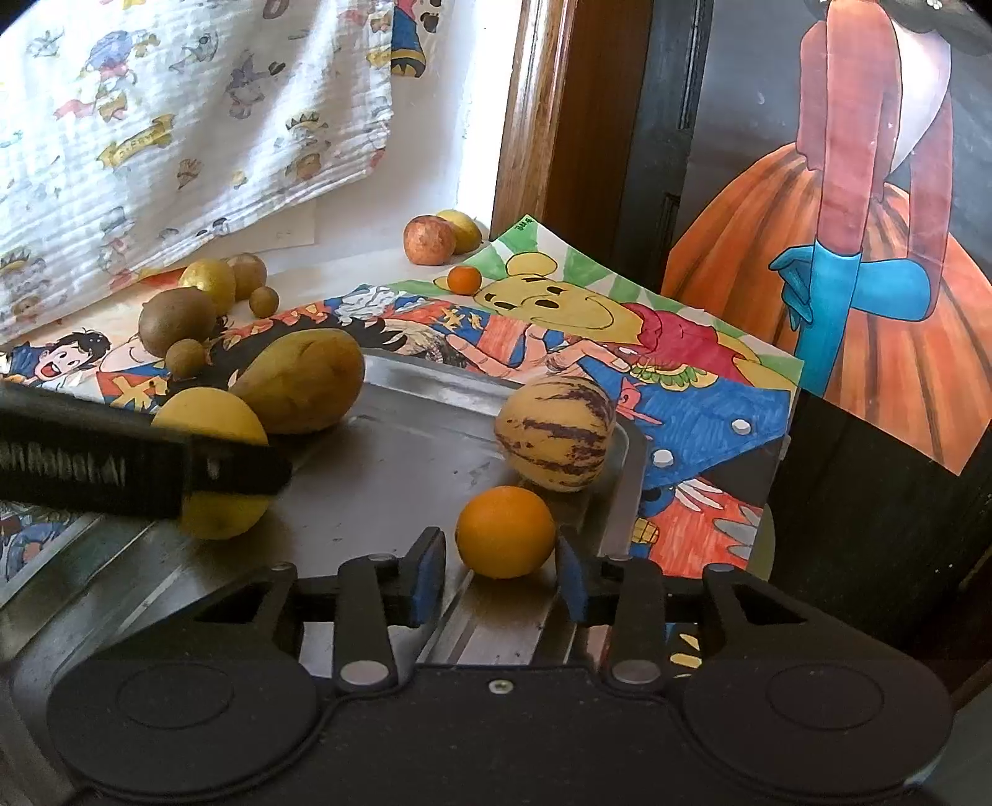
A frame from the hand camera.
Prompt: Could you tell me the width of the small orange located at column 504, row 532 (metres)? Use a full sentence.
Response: Measured across, the small orange located at column 504, row 532 comes to 0.030 metres.

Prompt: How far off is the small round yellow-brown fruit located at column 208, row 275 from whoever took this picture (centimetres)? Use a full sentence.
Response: From where the picture was taken, the small round yellow-brown fruit located at column 208, row 275 is about 30.3 centimetres away.

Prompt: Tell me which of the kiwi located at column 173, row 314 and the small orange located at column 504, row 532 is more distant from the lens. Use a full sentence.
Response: Between the kiwi located at column 173, row 314 and the small orange located at column 504, row 532, the one lying at greater depth is the kiwi.

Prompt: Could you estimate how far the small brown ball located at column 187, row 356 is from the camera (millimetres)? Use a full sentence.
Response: From the lens, the small brown ball located at column 187, row 356 is about 246 millimetres away.

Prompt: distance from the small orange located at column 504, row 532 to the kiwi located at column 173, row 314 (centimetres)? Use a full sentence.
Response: As the crow flies, the small orange located at column 504, row 532 to the kiwi located at column 173, row 314 is 27.3 centimetres.

